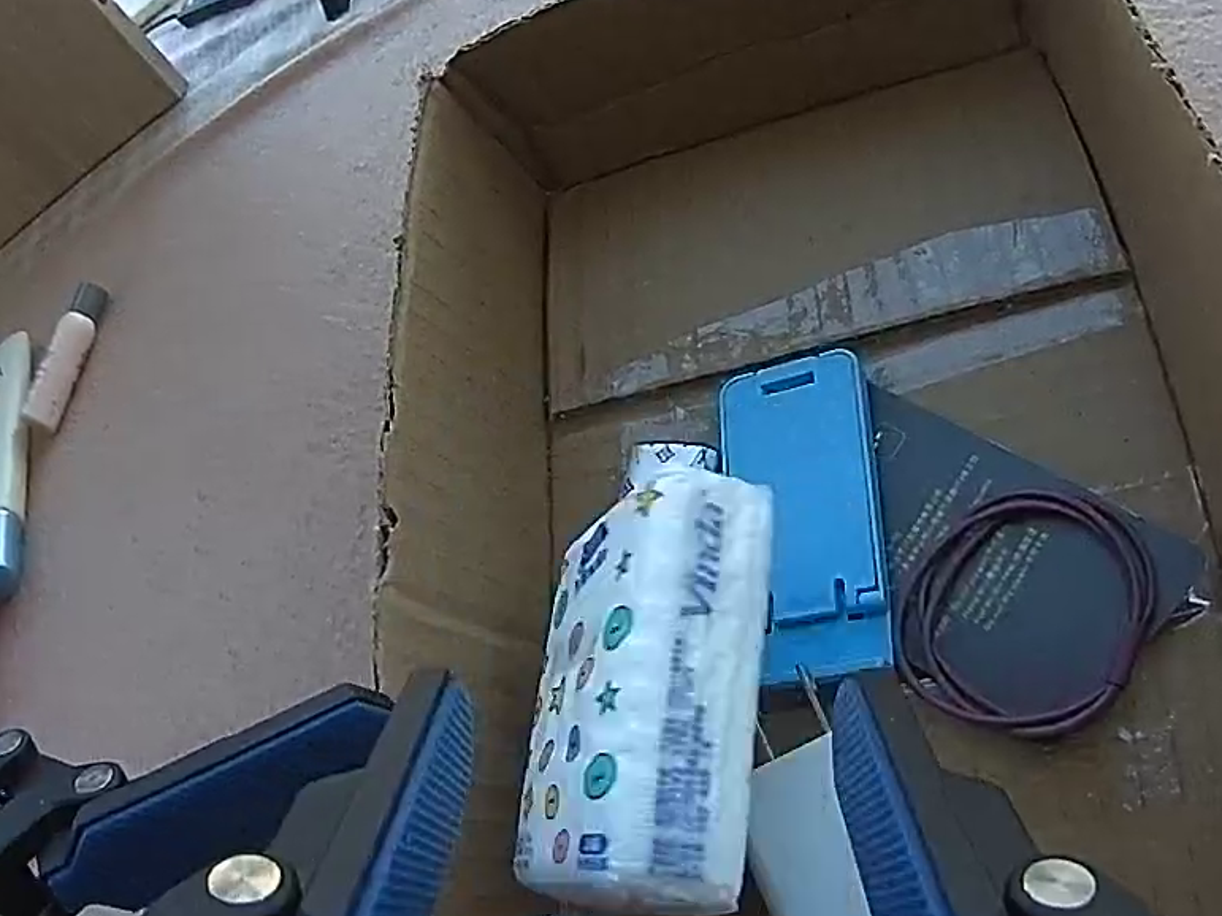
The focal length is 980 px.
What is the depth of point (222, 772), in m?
0.126
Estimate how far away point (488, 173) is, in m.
0.267
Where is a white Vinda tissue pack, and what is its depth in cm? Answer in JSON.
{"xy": [647, 698], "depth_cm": 15.8}
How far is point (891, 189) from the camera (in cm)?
24.7
